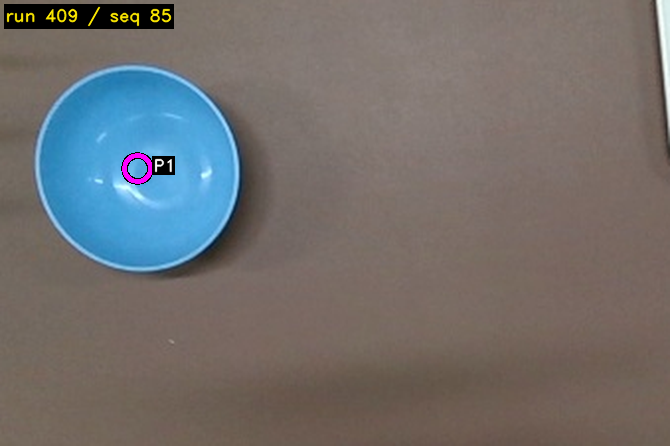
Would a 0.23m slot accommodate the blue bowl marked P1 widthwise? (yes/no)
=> yes
